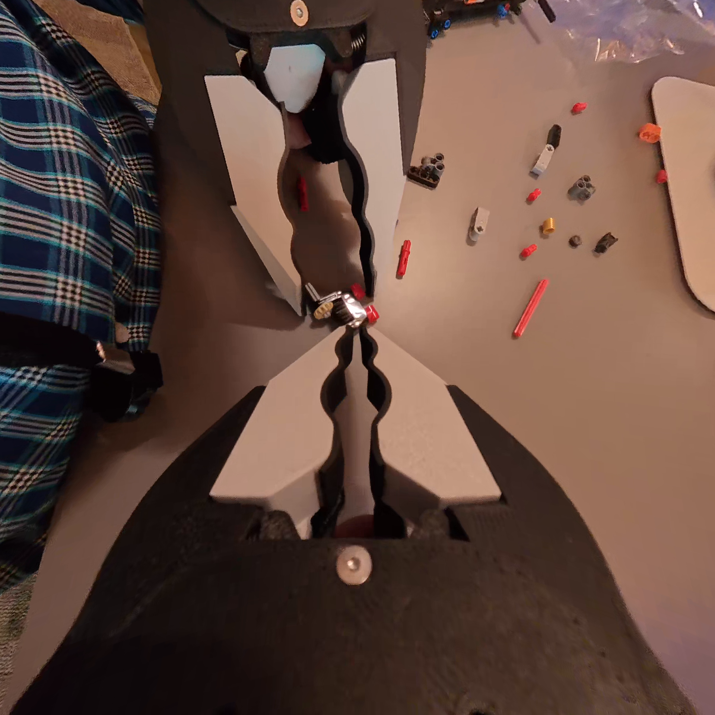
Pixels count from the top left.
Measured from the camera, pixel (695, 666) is one hundred fifty-nine millimetres away.
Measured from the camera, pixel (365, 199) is one hundred forty-two millimetres away.
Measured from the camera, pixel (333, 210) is one hundred ninety-seven millimetres away.
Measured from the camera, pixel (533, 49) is two hundred fifty-seven millimetres away.
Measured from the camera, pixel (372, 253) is one hundred fifty-six millimetres away.
